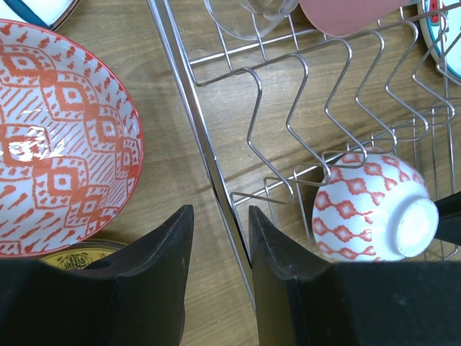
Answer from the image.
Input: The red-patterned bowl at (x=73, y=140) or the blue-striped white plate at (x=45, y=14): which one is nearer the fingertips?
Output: the red-patterned bowl
